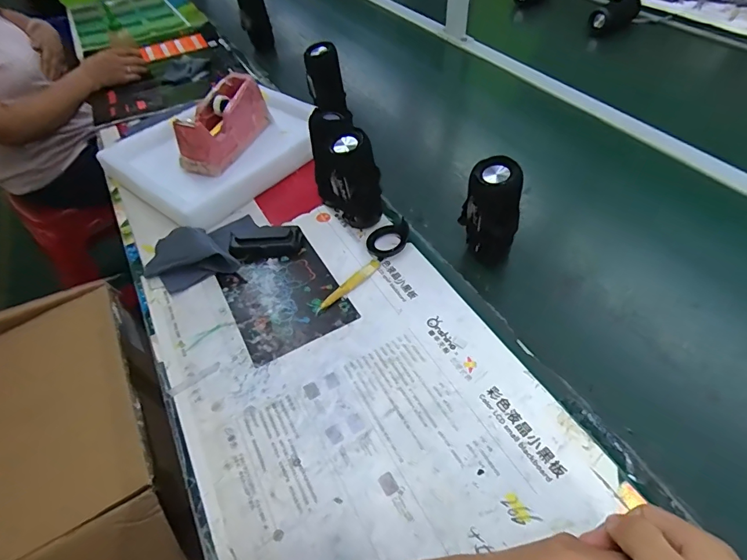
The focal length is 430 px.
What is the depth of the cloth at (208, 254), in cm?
63.9
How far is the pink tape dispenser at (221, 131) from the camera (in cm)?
78.6
